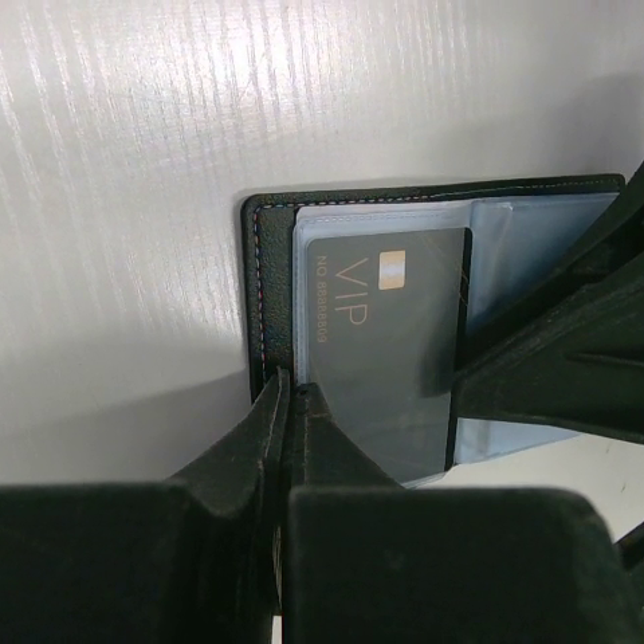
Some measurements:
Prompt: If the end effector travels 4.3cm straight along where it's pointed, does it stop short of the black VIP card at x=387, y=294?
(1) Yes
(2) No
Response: 2

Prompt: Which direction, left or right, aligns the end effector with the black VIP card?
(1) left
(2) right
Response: 2

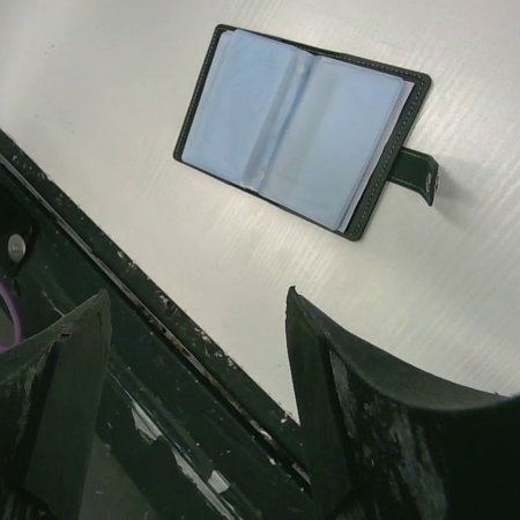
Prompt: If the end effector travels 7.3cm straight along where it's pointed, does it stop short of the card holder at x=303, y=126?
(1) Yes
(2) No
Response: 1

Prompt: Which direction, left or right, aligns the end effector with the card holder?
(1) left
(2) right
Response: 2

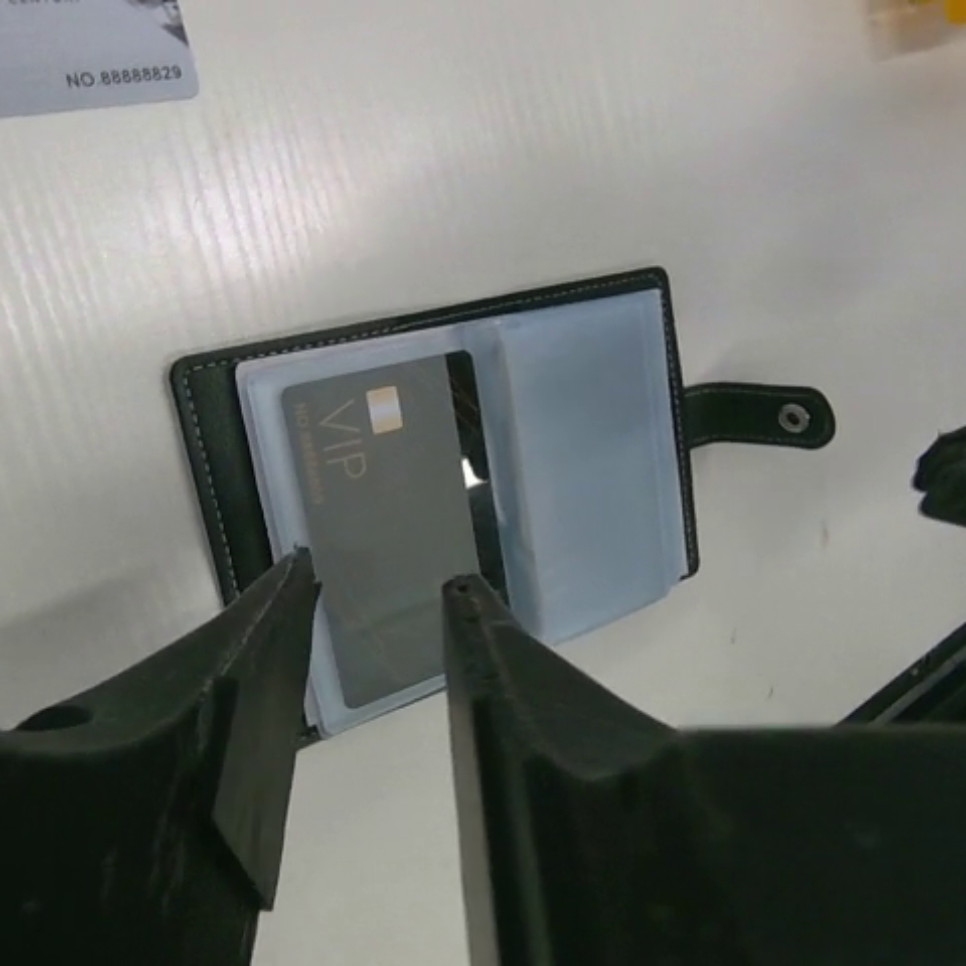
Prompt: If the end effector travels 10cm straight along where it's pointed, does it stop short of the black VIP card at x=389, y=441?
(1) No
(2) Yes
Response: 1

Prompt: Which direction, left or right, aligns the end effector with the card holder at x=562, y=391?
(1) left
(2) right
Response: 2

